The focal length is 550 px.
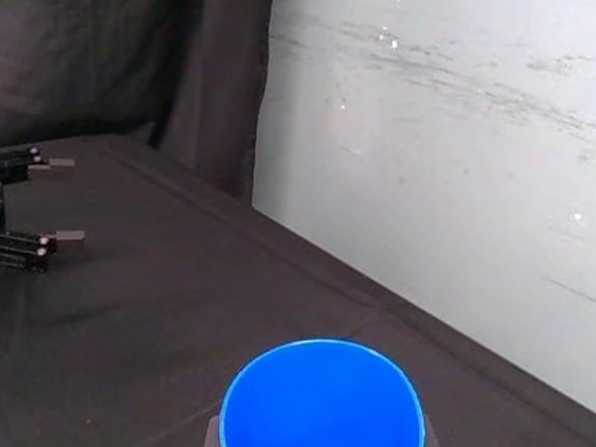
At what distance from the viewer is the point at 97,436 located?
1.121 feet

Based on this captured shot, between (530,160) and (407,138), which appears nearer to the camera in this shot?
(530,160)

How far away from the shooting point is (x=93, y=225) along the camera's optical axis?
598mm

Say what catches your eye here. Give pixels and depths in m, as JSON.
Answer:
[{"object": "blue cup", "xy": [320, 436], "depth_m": 0.181}]

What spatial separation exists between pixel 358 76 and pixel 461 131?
0.663ft

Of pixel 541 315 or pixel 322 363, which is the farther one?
pixel 541 315

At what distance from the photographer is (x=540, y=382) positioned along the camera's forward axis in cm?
42.9

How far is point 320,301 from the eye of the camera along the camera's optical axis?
50.6 cm

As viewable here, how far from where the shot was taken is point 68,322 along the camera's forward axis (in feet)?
1.452

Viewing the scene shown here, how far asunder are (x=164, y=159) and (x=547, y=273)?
0.541 metres

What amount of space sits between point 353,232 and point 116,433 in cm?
63.5

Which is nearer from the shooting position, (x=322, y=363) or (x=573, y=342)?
(x=322, y=363)

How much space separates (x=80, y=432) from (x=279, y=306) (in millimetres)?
205

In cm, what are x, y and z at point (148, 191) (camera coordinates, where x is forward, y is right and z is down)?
(69.2, -19.1, -4.1)

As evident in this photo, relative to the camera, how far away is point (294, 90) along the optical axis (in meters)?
0.971

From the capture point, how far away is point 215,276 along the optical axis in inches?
20.82

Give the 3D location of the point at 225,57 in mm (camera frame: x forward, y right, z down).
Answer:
(877, -115, -262)

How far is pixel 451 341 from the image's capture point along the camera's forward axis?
466 millimetres
